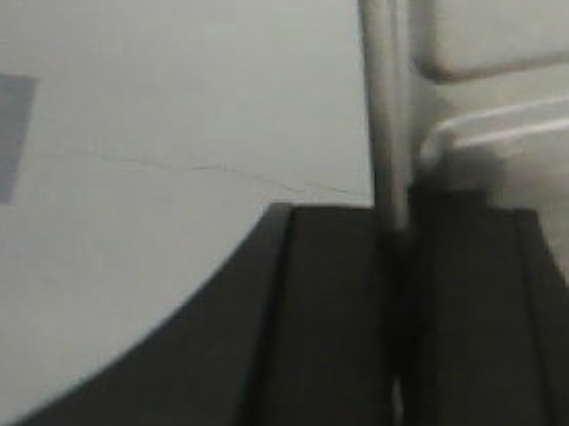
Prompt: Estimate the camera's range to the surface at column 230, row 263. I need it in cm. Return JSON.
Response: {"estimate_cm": 10.4}

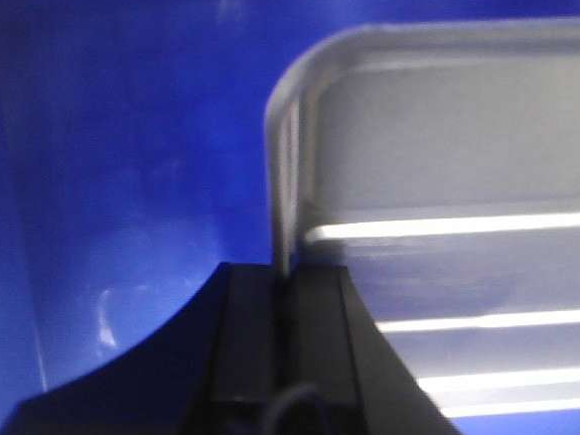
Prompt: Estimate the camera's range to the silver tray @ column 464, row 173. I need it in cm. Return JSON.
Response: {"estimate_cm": 12.6}

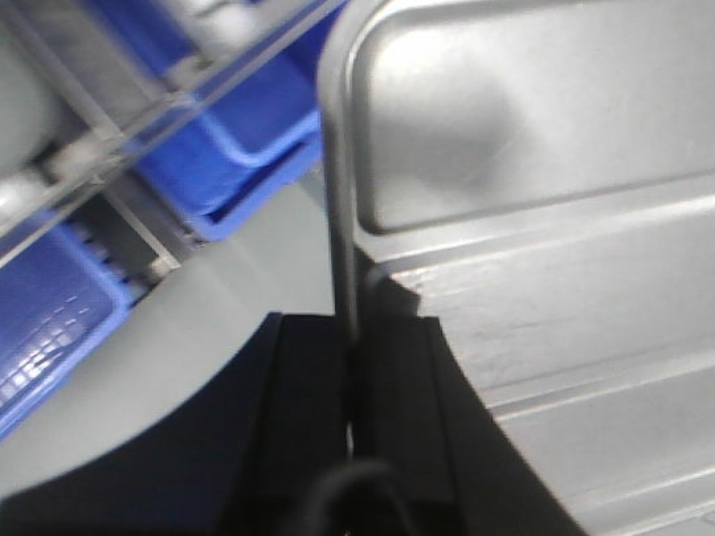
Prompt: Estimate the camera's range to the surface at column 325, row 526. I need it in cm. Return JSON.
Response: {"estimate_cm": 8.2}

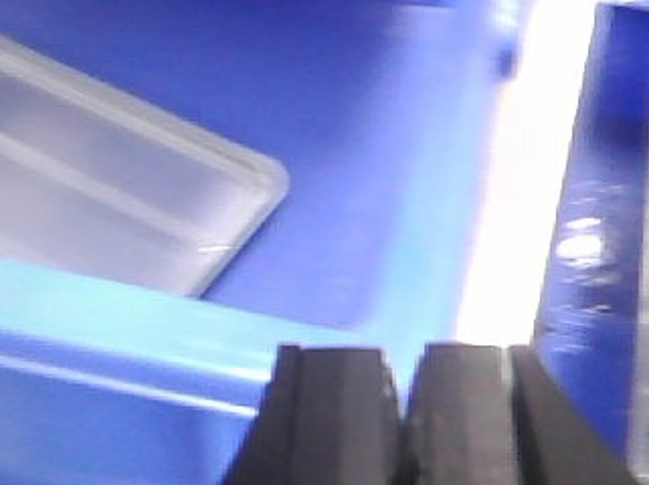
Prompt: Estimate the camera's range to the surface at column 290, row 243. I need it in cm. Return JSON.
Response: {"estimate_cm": 44.6}

